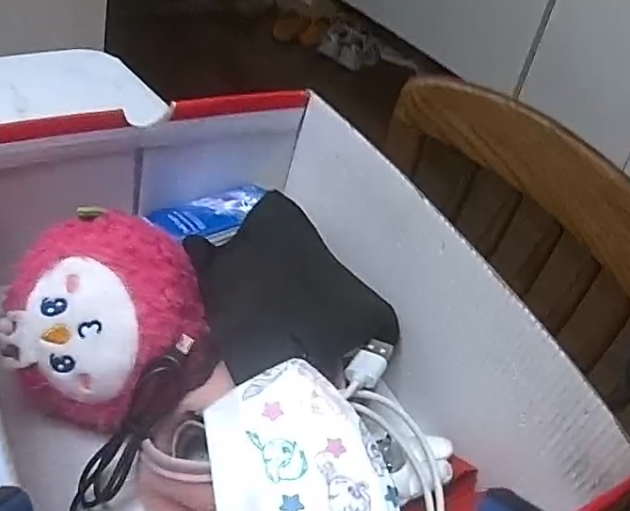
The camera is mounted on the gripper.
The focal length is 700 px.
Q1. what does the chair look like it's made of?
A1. Wood

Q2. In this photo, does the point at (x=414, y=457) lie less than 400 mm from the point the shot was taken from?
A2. Yes.

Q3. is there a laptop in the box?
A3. No, there's no laptop in view.

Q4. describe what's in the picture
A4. An open white box with red edges holds a round pink plush toy, a black item, a cartoon-print item and some cables, with a chair beside it.

